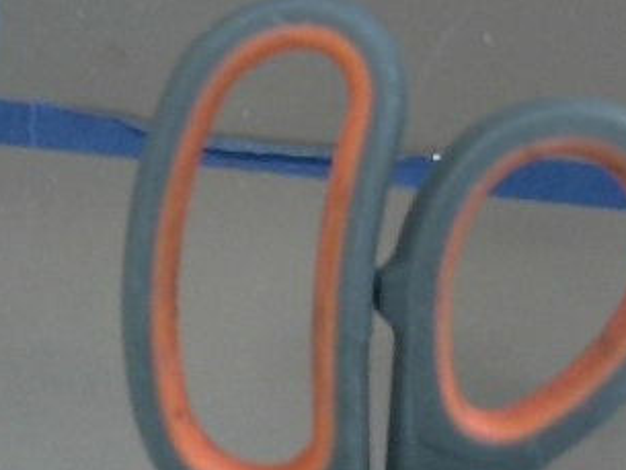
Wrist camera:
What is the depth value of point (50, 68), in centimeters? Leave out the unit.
21.3
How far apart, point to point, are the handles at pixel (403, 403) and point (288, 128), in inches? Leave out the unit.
3.6
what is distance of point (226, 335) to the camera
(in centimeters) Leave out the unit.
22.1
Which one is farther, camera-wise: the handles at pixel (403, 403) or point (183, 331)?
point (183, 331)
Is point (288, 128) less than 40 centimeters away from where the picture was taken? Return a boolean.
True
